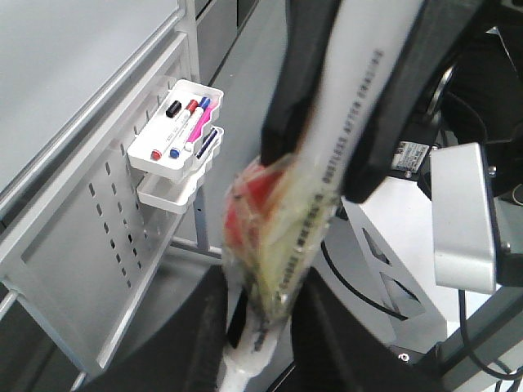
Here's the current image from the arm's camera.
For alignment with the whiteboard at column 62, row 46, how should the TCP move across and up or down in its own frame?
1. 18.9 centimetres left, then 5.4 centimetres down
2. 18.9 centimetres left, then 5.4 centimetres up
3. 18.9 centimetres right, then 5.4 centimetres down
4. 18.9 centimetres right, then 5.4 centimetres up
2
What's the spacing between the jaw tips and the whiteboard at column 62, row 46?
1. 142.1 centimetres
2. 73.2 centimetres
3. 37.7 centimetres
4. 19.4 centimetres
3
